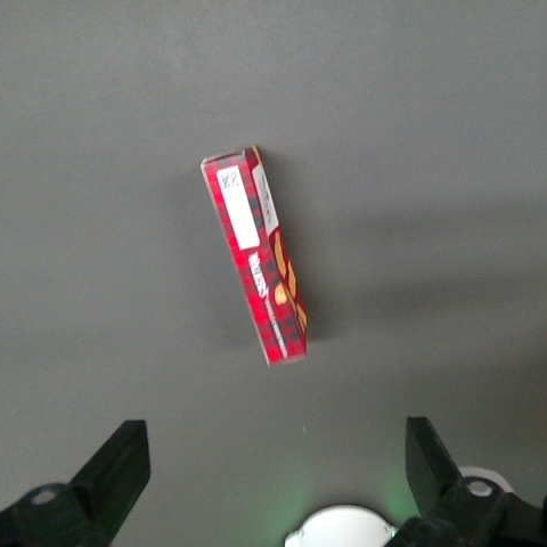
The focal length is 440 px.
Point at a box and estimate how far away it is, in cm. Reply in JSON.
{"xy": [236, 177], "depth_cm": 39.7}
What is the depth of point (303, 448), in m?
0.624
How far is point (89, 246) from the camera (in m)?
0.529
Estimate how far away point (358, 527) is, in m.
0.635
